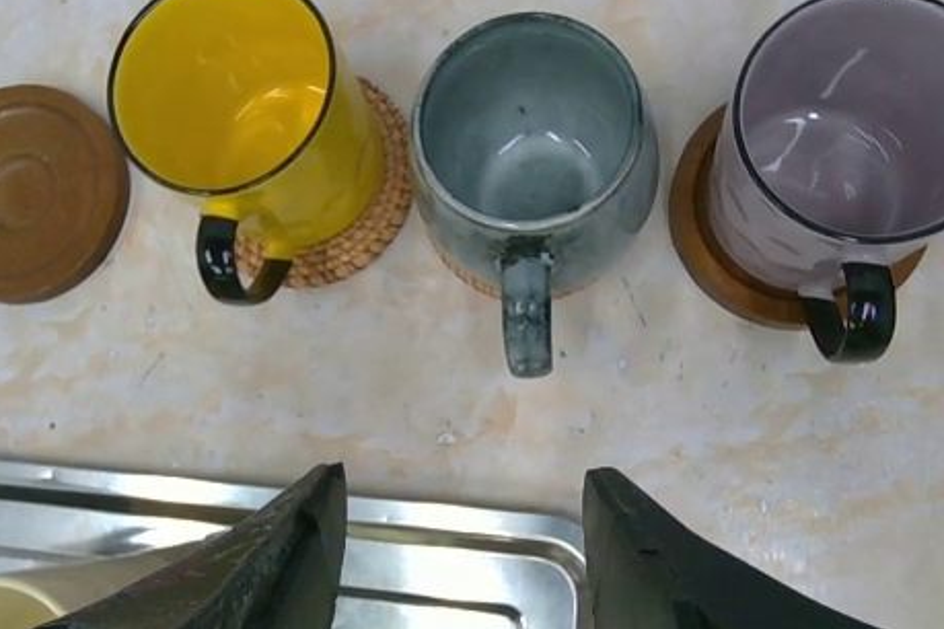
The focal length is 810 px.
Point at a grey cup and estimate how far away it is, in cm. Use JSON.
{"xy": [533, 130], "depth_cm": 35.3}
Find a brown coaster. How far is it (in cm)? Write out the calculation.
Pixel: (21, 183)
Endpoints: (21, 87), (21, 301)
Size in the image = 301 − 87 = 214 px
Actual size ≈ 10.8 cm
Depth = focal length × actual size / size in the image = 810 × 10.8 / 214 = 40.9 cm
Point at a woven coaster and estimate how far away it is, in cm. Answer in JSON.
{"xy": [342, 255], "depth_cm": 37.0}
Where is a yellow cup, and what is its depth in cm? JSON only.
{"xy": [241, 109], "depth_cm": 36.9}
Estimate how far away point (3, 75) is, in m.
0.410
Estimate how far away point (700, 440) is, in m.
0.345
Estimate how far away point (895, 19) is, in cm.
27.1
